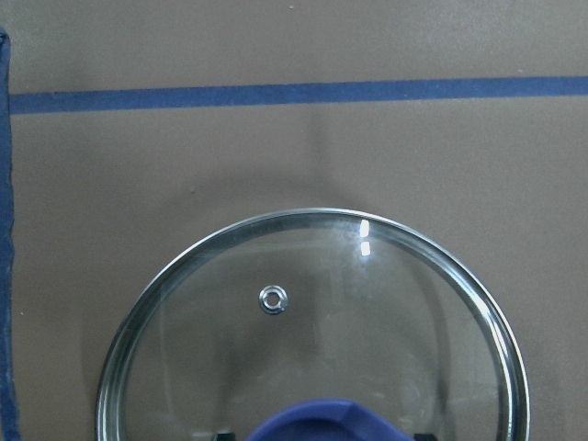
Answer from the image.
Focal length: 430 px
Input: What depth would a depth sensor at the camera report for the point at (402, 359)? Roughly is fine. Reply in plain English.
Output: Estimated at 20 cm.
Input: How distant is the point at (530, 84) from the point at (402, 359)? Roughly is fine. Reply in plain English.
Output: Somewhere around 15 cm.
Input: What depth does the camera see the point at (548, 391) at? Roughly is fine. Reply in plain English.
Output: The point at (548, 391) sits about 21 cm away.
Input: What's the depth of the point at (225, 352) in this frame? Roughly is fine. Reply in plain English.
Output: Roughly 20 cm.
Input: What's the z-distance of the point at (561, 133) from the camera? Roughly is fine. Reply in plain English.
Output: Depth: 21 cm.
